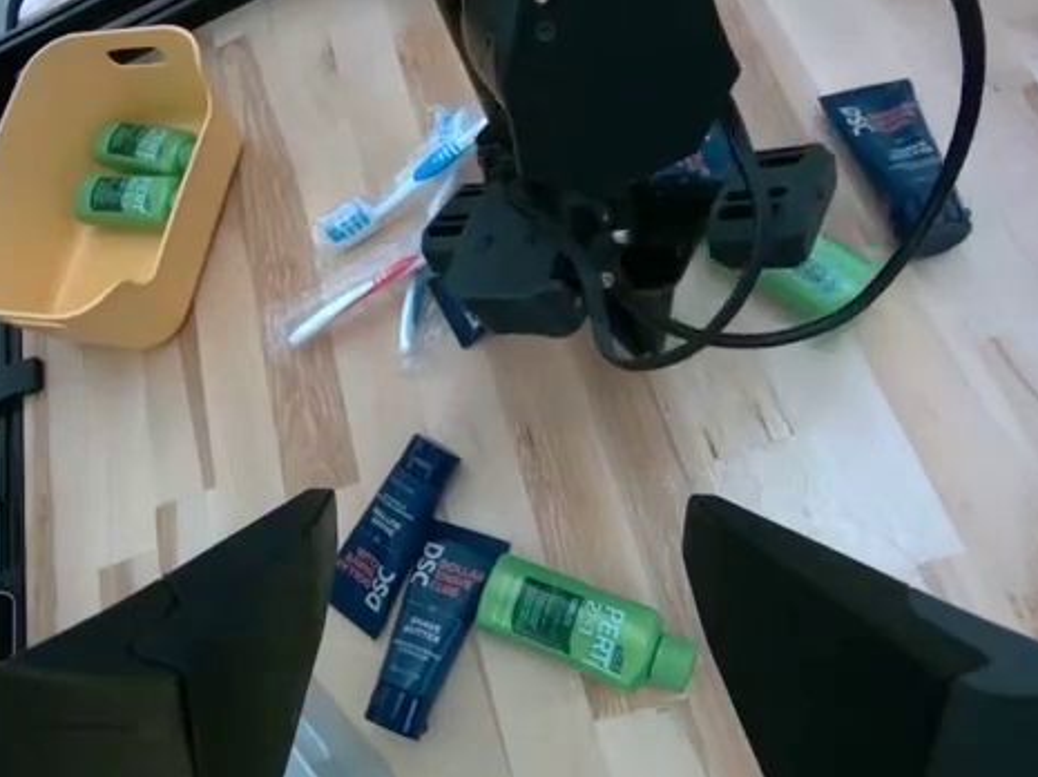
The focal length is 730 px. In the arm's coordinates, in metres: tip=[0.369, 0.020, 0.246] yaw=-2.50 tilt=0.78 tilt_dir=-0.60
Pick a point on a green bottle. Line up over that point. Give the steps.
Green bottle: pixel (568, 619)
Spot straight below the gripper: (629, 625)
Error right in the picture ≈ -0.026 m
Error up in the picture ≈ 0.002 m
Picture right, in the arm's axes = (cos(yaw), sin(yaw)) = (cos(-2.50), sin(-2.50)) = (-0.801, -0.598)
Picture up, in the arm's axes = (-sin(yaw), cos(yaw)) = (0.598, -0.801)
Move = error right × picture right + error up × picture up = -0.026 × (-0.801, -0.598) + 0.002 × (0.598, -0.801) = (0.022, 0.014) m
Goal = tip + move = (0.369, 0.020) + (0.022, 0.014) = (0.391, 0.034) m
Distance to move = √(0.022² + 0.014²) = 0.026 m
Lined up before moving (within 0.02 m)? 0.026 ≥ 0.02, so no
